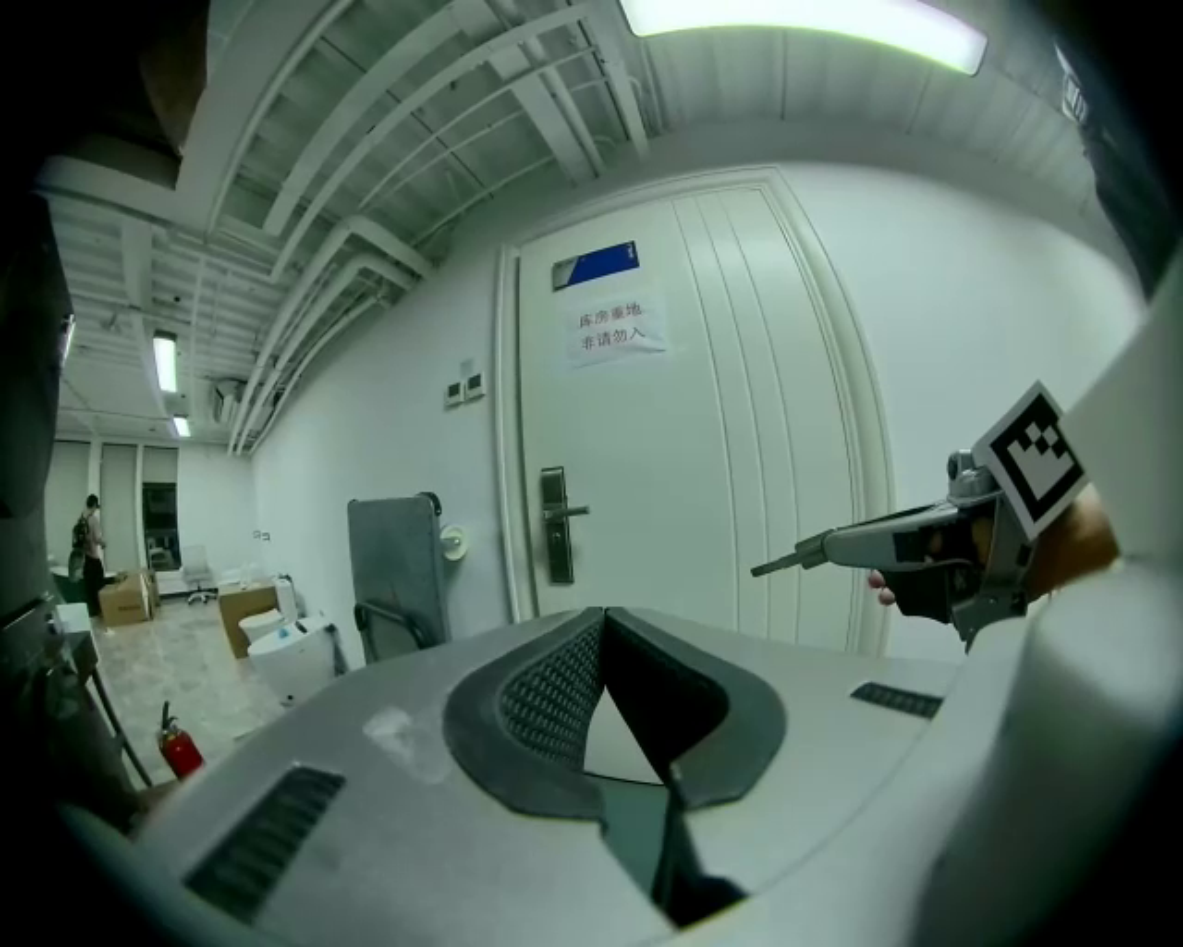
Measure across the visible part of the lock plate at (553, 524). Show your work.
Real span ≈ 33.5 cm
Edge pixels: (559, 466), (571, 583)
Span in pixels = √((571 - 559)² + (583 - 466)²) = 118 px
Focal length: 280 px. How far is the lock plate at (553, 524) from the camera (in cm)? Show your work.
Distance from the camera = focal length · real span / span in pixels = 280 · 33.5 / 118 = 79.5 cm
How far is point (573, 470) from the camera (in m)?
0.771
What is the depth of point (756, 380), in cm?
62.5
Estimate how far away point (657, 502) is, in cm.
69.5
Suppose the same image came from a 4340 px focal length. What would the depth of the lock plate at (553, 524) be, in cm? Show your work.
Distance from the camera = focal length · real span / span in pixels = 4340 · 33.5 / 118 = 1232.1 cm
